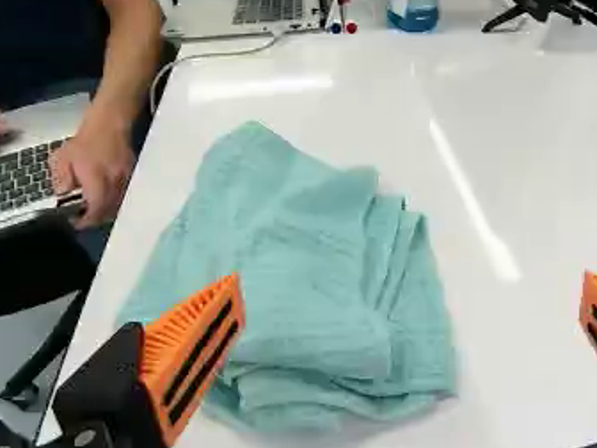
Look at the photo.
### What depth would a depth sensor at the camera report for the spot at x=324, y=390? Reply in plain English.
Its depth is about 20.0 cm.

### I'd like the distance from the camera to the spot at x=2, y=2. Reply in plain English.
Its depth is about 70.4 cm.

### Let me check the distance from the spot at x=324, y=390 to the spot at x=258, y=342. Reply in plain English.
About 3.7 cm, straight-line.

